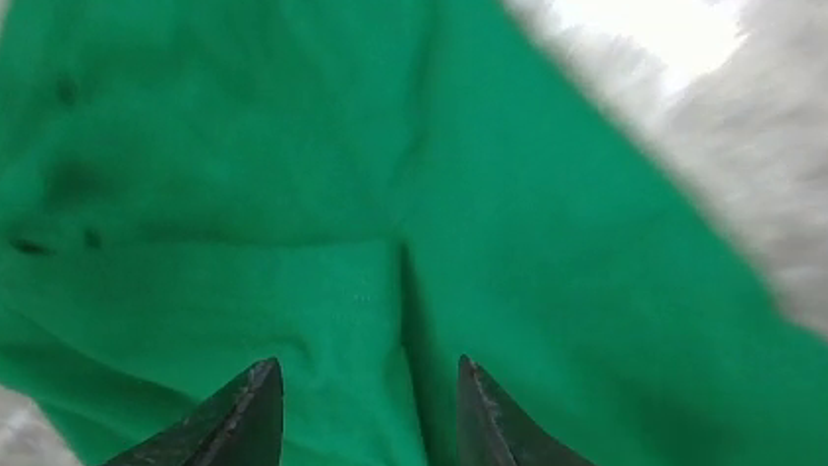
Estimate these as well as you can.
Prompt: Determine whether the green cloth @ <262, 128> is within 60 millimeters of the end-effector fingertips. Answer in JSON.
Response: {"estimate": false}

